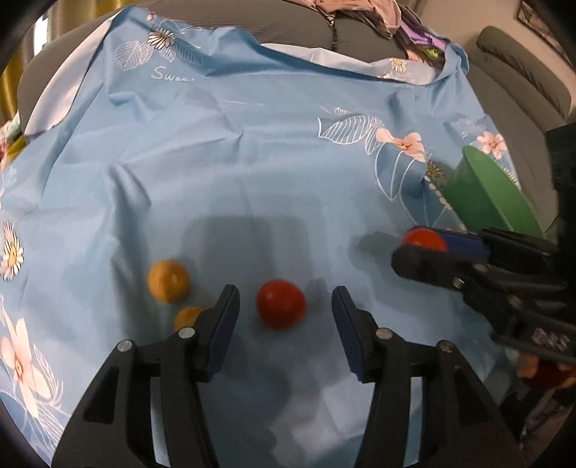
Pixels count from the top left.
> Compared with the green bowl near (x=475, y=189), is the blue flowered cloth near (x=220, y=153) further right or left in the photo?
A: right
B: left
B
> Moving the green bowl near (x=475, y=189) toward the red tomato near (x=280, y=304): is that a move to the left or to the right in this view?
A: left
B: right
A
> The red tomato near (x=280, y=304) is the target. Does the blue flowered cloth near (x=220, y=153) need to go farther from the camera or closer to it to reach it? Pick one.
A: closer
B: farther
A
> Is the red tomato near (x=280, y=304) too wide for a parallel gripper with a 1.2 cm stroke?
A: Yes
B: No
A
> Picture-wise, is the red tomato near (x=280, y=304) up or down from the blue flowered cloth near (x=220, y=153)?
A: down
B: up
A
